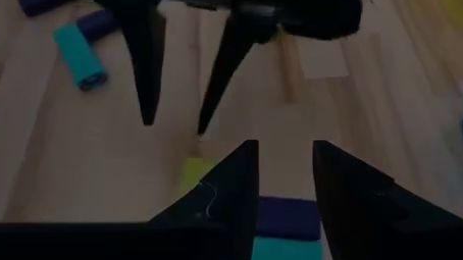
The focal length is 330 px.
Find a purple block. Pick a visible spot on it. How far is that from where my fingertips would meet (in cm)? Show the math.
Where the fingertips would meet: at (286, 154), depth ≈ 10.9 cm
Purple block: at (289, 216), depth ≈ 22.1 cm
Ahead = object depth − fingertip depth = 22.1 − 10.9 = 11.2 cm
Right of the fingertips ≈ 1.3 cm
Down from the fingertips ≈ 6.1 cm
Distance = √(ahead² + right² + down²) = √(11.2² + 1.3² + 6.1²) = 12.8 cm
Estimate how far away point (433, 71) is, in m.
0.303
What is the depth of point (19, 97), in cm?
29.1
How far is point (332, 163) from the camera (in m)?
0.085
